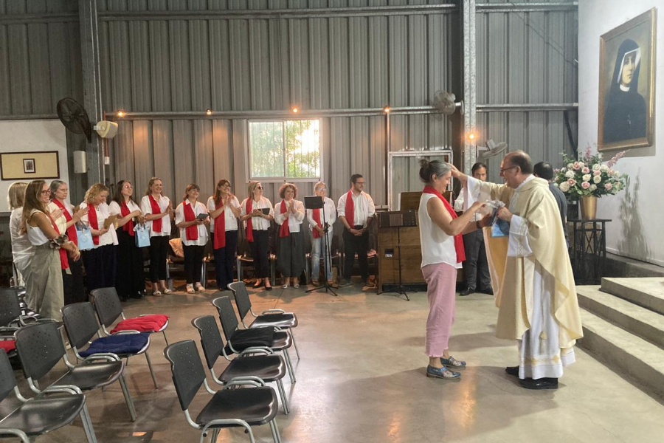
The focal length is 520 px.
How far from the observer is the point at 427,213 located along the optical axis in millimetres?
4035

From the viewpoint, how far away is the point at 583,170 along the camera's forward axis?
7.38 m

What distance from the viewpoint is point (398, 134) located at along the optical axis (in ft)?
30.4

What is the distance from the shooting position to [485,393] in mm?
3883

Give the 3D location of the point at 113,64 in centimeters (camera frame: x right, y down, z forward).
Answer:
(-384, -276, 922)

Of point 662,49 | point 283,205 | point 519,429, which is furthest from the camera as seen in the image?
point 283,205

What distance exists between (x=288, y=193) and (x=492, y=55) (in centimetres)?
449

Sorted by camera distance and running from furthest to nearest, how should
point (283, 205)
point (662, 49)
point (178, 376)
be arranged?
point (283, 205) → point (662, 49) → point (178, 376)

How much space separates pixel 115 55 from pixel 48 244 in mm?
5325

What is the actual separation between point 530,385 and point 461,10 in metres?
7.04

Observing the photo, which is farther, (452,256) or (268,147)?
(268,147)

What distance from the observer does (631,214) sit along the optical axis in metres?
7.52

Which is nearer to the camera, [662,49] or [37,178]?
[662,49]

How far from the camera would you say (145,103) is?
30.4ft

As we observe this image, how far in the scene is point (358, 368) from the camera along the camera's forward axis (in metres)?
4.51

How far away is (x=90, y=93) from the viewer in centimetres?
897

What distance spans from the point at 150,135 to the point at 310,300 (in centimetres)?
437

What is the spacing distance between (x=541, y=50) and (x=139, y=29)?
7096 mm

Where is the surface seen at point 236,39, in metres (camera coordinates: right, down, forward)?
(-1.69, -3.21, 9.24)

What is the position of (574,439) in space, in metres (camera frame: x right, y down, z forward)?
(1.46, 1.32, 3.16)

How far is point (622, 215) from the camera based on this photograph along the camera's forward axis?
25.4 ft

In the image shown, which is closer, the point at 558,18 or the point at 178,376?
the point at 178,376

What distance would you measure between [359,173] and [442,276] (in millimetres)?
5478
